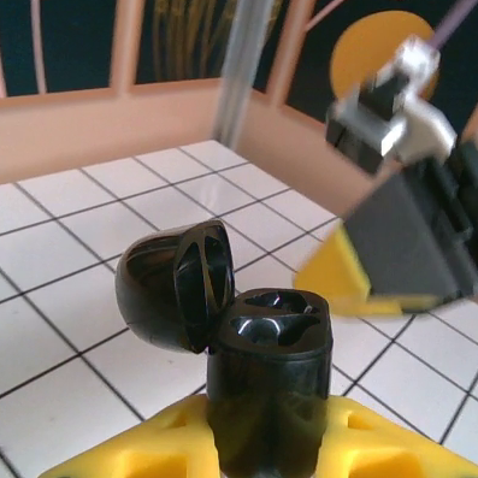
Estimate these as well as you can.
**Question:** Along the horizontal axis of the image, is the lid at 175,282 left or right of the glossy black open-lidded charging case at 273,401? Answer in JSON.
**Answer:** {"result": "left"}

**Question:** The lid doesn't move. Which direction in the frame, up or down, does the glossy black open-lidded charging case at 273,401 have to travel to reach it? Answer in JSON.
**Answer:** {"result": "up"}

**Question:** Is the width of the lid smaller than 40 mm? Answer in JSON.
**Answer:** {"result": true}

